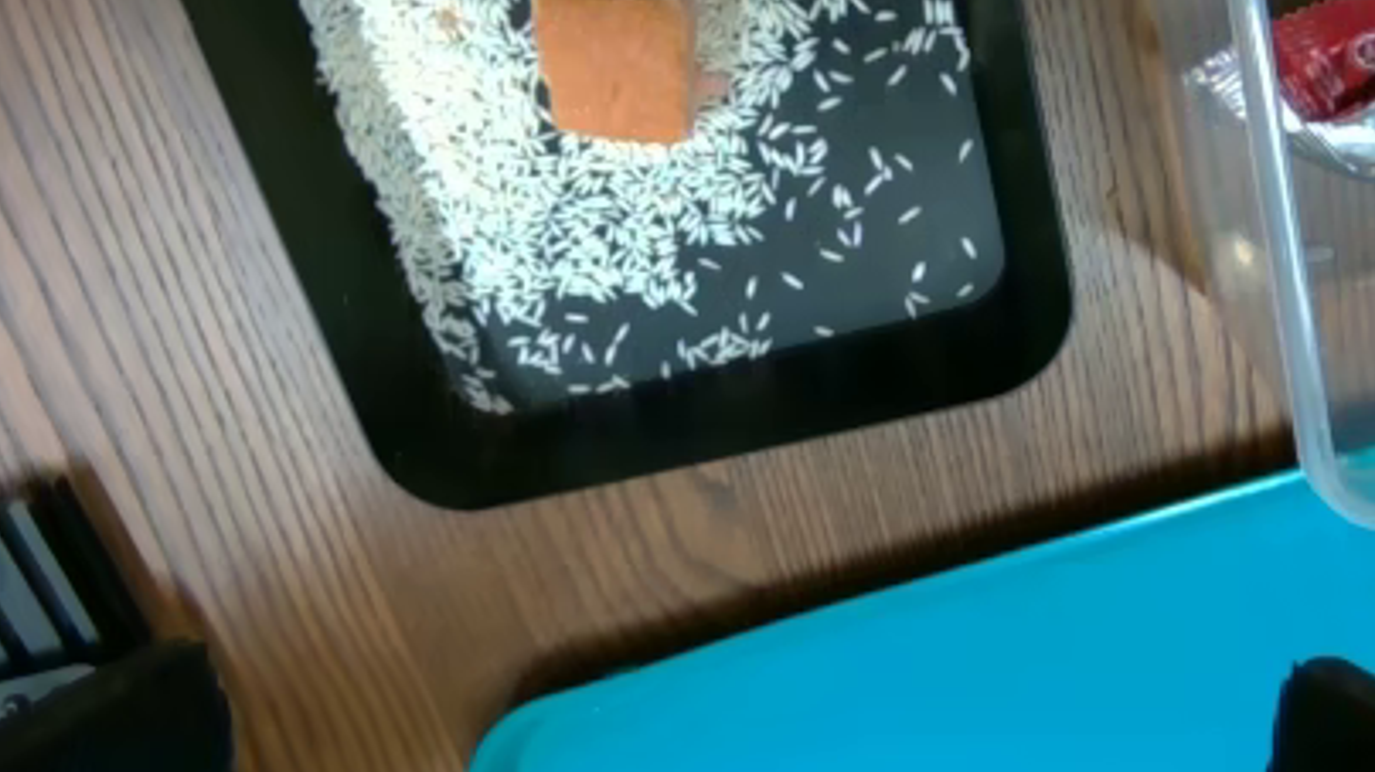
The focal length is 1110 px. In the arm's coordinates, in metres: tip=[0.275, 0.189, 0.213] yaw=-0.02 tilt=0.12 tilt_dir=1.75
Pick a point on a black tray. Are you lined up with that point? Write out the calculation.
Black tray: at (471, 460)
Where the gripper would land: (769, 167)
Error right in the picture ≈ -0.083 m
Error up in the picture ≈ -0.083 m
Picture right, in the arm's axes = (cos(yaw), sin(yaw)) = (cos(-0.02), sin(-0.02)) = (1.000, -0.020)
Picture up, in the arm's axes = (-sin(yaw), cos(yaw)) = (0.020, 1.000)
Move = error right × picture right + error up × picture up = -0.083 × (1.000, -0.020) + (-0.083) × (0.020, 1.000) = (-0.085, -0.081) m
Target = tip + move = (0.275, 0.189) + (-0.085, -0.081) = (0.190, 0.108) m
Length of the move = √((-0.085)² + (-0.081)²) = 0.117 m
Lined up (within 0.02 m)? 0.117 ≥ 0.02, so no
